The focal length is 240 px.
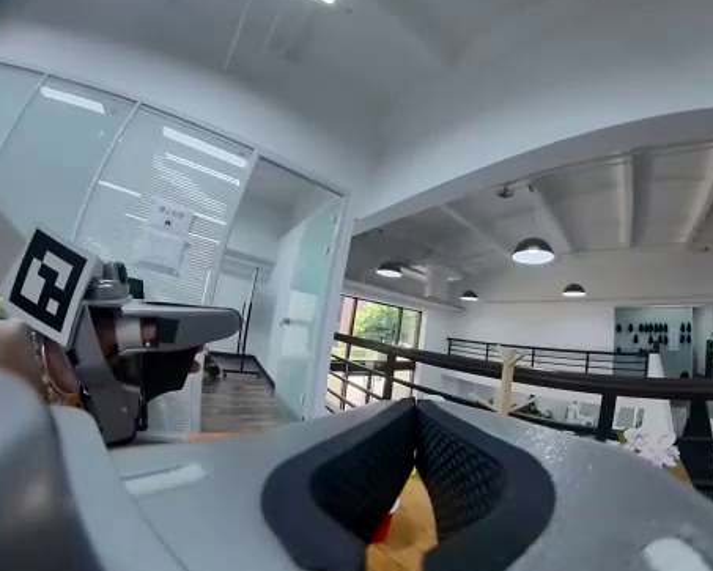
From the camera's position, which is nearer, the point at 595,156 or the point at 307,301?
the point at 595,156

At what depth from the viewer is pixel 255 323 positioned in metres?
4.62

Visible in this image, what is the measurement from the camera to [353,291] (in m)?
5.80

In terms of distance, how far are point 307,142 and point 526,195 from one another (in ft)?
11.30

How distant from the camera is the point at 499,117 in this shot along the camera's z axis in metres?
1.16

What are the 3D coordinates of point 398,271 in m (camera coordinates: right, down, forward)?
(0.799, -0.273, 4.466)

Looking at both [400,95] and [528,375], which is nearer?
[528,375]

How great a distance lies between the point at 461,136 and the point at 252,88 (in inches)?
76.35

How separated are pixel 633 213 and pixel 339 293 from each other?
17.451ft

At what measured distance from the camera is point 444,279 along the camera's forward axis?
512.6cm

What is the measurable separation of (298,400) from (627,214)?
5836 millimetres

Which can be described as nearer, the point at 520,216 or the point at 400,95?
the point at 400,95

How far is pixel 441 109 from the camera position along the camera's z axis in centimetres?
169.2

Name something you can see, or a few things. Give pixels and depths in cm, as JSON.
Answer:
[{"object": "mug tree", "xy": [509, 376], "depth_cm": 35.5}]

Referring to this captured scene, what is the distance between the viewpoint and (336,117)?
2262 millimetres

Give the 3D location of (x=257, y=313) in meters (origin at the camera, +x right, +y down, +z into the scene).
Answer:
(-1.931, 0.540, 4.634)

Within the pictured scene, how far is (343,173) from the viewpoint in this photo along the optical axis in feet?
7.57

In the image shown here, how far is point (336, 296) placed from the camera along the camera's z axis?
7.338 ft
